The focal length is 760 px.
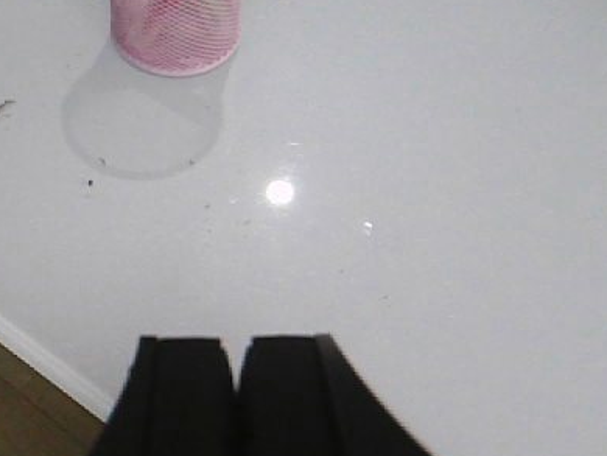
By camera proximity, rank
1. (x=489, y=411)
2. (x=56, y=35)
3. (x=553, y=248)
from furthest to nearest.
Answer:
1. (x=56, y=35)
2. (x=553, y=248)
3. (x=489, y=411)

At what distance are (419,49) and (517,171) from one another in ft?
0.34

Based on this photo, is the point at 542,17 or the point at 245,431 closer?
the point at 245,431

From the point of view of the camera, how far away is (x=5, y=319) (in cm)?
36.1

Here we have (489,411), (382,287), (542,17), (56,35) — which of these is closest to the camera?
(489,411)

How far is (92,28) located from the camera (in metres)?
0.47

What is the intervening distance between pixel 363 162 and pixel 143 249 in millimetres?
135

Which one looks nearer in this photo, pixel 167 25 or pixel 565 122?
pixel 167 25

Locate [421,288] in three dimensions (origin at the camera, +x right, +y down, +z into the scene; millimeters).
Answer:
(59, 31, 403)

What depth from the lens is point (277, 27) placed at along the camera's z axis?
485mm

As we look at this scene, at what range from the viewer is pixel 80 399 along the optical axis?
0.35 metres

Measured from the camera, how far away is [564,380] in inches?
15.32

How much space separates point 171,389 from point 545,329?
33.3 cm

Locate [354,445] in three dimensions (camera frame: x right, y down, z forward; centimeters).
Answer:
(0.5, 2.4, 8.8)

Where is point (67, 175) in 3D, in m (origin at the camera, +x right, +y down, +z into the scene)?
(-0.128, -0.029, 0.407)

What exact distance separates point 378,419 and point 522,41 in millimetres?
455

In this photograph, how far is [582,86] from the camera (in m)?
0.49

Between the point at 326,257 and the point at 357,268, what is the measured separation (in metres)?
0.02

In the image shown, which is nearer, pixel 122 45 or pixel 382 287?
pixel 382 287

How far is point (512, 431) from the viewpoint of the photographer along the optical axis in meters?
0.37

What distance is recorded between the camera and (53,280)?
0.38 meters

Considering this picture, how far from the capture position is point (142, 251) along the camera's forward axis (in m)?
0.39

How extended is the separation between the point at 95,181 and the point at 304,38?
0.17 meters
